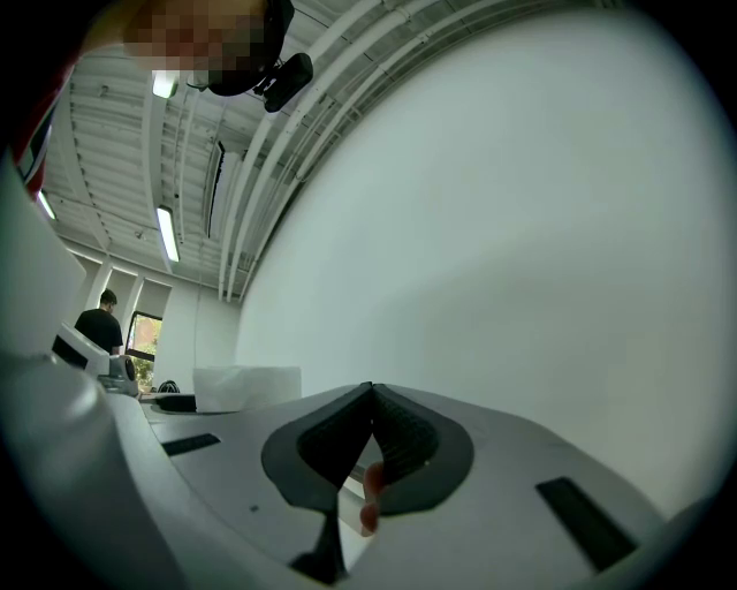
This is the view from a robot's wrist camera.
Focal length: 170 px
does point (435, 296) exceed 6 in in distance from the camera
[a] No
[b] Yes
b

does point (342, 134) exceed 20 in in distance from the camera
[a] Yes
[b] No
a

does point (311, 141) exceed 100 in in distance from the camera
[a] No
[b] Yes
a

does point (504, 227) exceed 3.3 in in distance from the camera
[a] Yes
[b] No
a

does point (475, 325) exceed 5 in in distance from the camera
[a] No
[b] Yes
b

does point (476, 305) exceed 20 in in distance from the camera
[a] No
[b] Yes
a

